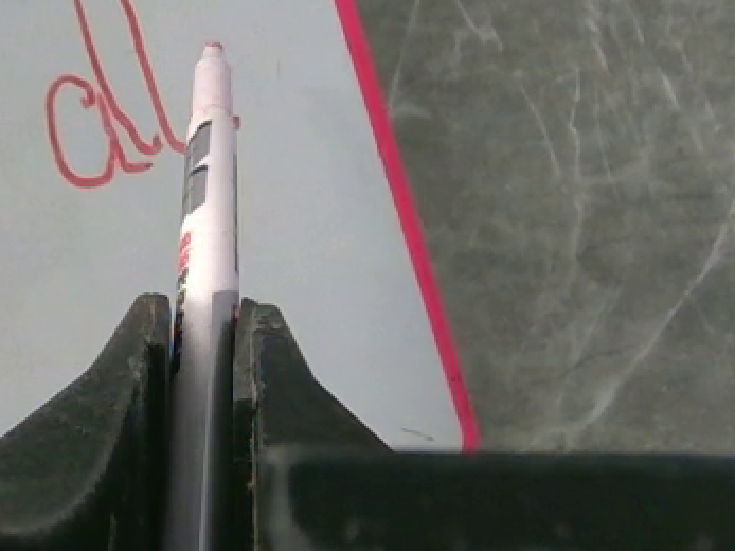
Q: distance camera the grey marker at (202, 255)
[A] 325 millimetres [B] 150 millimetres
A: [B]
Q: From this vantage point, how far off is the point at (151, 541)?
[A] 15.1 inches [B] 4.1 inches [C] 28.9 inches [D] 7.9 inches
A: [B]
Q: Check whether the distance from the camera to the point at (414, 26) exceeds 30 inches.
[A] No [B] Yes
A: [A]
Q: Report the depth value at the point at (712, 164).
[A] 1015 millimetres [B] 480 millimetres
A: [B]
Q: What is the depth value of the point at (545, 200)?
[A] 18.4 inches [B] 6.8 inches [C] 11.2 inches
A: [A]
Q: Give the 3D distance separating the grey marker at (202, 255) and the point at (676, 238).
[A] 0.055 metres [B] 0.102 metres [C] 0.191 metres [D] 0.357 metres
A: [D]
